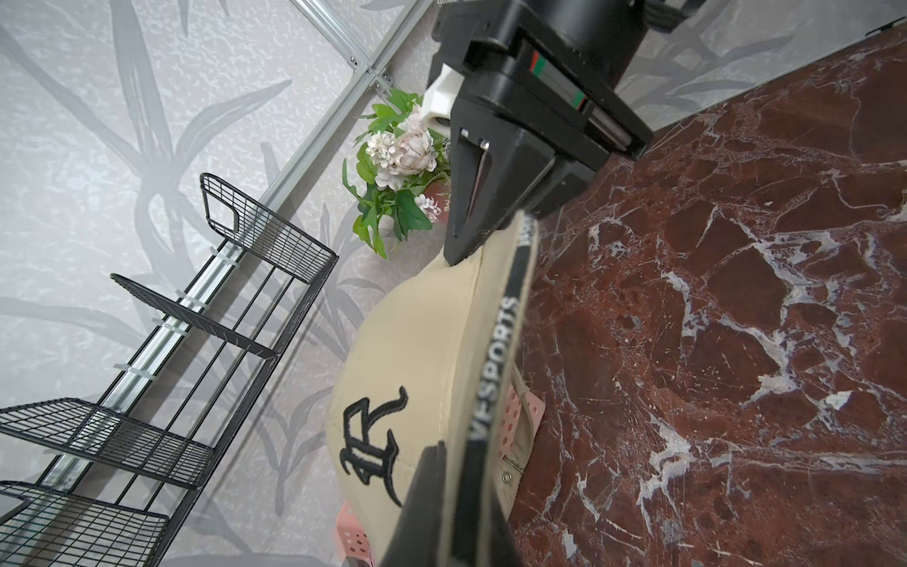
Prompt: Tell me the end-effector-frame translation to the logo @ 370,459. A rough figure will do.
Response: In the gripper's own frame, the offset from the fingertips to the logo @ 370,459 is 0.03 meters to the left, 0.03 meters down and 0.02 meters forward.

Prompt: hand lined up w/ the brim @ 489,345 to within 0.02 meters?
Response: no

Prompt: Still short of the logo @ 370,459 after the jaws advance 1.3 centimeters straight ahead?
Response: yes

